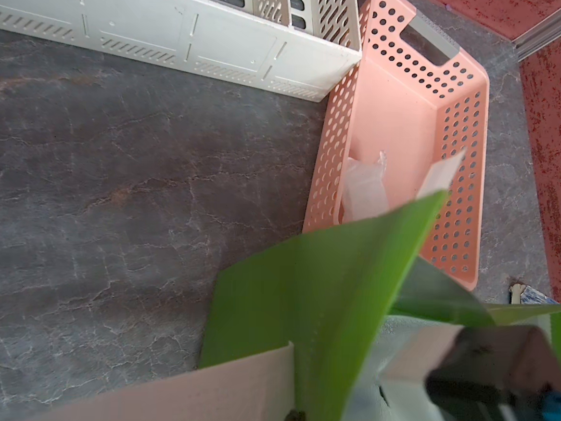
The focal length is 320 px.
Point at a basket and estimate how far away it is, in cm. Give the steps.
Pixel: (273, 37)
Opposite edges: (3, 28), (358, 28)
Apparent span = 358 - 3 = 355 px
Real span ≈ 31.4 cm
Distance from the camera = focal length × real span / apparent span = 320 × 31.4 / 355 = 28.3 cm
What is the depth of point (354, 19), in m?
0.339
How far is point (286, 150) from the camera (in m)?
0.378
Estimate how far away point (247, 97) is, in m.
0.363
